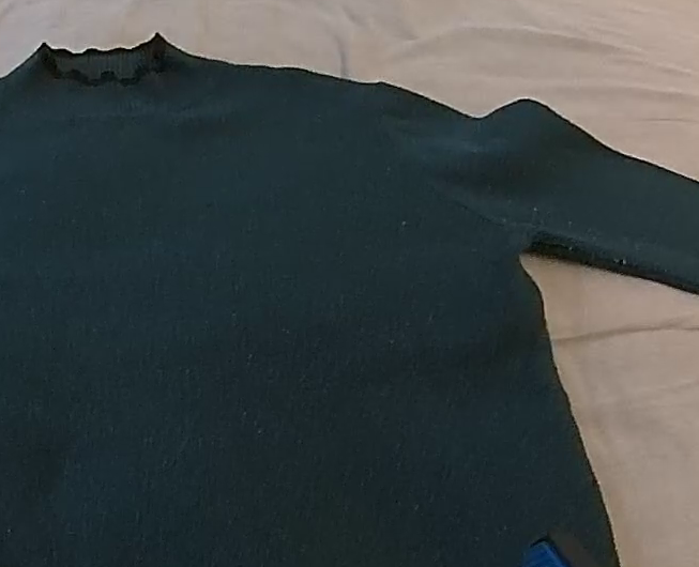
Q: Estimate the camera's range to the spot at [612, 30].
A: Looks like 0.651 meters.
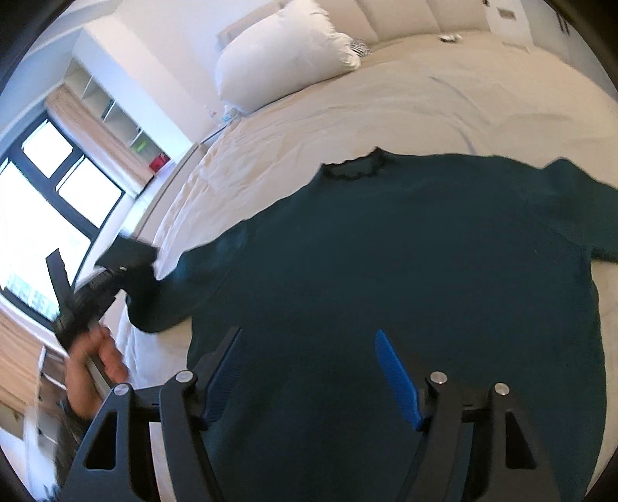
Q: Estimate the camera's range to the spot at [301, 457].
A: Looks like 0.153 meters.
